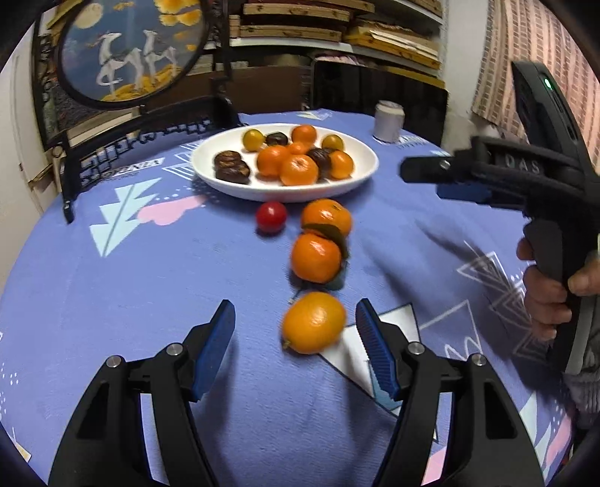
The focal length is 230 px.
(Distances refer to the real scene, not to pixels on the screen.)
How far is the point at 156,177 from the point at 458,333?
419 millimetres

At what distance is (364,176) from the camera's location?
0.771ft

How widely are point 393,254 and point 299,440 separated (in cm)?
17.4

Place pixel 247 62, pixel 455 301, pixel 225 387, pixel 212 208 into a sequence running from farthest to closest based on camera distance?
1. pixel 247 62
2. pixel 212 208
3. pixel 455 301
4. pixel 225 387

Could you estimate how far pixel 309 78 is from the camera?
37.77 inches

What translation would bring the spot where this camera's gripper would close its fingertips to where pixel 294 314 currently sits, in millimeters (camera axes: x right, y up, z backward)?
(-1, -5, 3)

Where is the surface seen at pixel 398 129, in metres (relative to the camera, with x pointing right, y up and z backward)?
(0.225, 0.256, -0.431)

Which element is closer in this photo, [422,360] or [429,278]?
[422,360]

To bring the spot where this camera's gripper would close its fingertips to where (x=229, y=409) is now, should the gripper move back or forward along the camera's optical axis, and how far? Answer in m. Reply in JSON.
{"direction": "back", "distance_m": 0.025}

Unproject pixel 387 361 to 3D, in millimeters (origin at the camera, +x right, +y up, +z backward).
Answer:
(33, -43, -72)

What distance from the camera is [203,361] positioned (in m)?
0.073

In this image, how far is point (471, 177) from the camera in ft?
0.305

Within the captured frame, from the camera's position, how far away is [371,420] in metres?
0.102

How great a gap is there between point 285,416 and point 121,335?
0.132 meters

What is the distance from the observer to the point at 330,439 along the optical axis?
9.4 cm

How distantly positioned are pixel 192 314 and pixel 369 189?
0.251m

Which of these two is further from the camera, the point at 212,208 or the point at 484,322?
the point at 212,208

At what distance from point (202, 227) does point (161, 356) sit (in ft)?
0.554

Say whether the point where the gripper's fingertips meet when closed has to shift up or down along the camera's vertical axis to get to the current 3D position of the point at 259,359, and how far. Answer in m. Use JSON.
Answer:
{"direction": "down", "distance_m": 0.038}

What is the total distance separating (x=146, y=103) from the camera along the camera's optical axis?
28.9 cm

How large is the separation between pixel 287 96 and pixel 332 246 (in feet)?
3.738

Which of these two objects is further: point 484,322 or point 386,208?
point 386,208

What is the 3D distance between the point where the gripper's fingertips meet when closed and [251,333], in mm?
42

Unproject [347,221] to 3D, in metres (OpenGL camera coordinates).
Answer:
(0.043, 0.019, -0.193)

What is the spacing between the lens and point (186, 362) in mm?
69

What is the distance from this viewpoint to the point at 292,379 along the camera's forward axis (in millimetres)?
122

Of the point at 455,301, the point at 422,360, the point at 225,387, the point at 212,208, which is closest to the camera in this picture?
the point at 422,360
